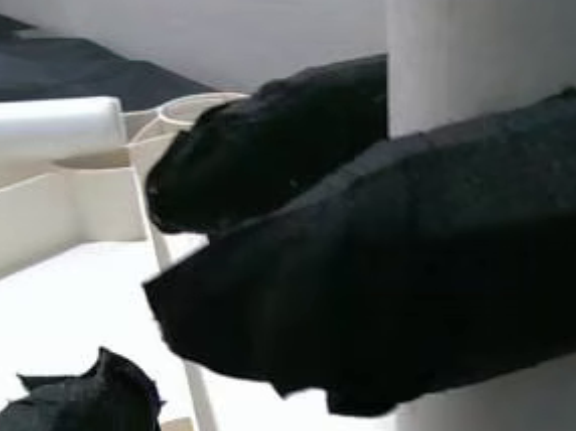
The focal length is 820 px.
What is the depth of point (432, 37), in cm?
7.7
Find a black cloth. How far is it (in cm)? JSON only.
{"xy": [478, 248], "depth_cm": 6.2}
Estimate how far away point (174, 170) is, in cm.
11.6
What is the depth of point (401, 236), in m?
0.061
